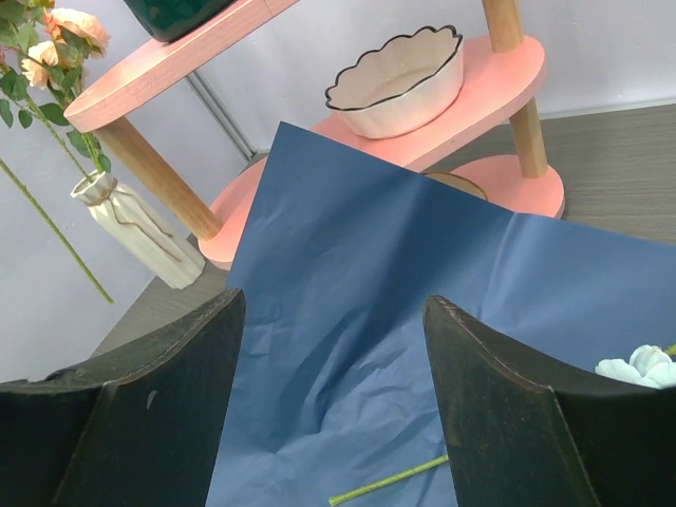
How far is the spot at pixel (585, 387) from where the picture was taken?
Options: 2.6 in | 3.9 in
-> 2.6 in
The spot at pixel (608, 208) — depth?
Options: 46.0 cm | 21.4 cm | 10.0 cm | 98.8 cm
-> 46.0 cm
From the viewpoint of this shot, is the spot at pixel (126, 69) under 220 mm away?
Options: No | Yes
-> No
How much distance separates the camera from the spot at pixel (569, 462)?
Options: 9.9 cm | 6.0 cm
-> 6.0 cm
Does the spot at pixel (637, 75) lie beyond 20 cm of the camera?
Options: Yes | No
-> Yes
